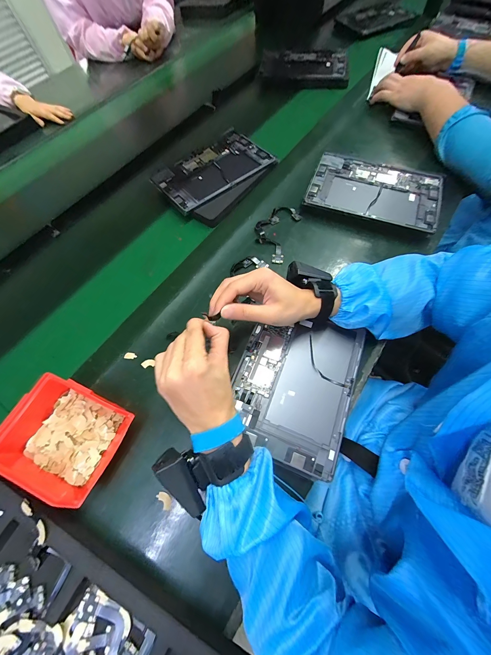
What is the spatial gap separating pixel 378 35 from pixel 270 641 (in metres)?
1.21

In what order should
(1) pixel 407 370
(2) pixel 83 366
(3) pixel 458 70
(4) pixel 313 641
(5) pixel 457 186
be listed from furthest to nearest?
(1) pixel 407 370, (3) pixel 458 70, (5) pixel 457 186, (2) pixel 83 366, (4) pixel 313 641

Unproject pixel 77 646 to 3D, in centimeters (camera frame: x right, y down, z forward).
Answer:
(-18.2, 34.5, 27.4)

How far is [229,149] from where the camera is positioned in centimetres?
61.4

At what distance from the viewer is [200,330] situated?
294mm

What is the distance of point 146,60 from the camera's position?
2.917 ft

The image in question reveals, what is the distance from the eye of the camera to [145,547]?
320 mm

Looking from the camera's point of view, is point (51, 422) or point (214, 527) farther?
point (51, 422)

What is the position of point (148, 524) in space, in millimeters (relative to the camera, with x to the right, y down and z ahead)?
(-127, 257, 331)

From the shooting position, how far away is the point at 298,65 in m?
0.72

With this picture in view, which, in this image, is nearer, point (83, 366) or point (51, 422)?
point (51, 422)

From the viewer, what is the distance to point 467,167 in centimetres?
49.5

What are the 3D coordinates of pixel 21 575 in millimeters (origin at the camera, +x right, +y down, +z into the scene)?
(-267, 295, 302)

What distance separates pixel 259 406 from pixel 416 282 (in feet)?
0.91

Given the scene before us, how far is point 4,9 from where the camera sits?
152.2cm

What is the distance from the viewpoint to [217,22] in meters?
1.01

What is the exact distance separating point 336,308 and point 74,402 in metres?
0.41

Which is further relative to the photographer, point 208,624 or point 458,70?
point 458,70

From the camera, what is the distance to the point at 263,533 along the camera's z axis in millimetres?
247

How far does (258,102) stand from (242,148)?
0.37 meters

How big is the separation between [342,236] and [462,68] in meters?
0.51

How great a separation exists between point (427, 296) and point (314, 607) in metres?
0.38

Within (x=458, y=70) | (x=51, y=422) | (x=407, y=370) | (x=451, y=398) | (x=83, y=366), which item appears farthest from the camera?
(x=407, y=370)
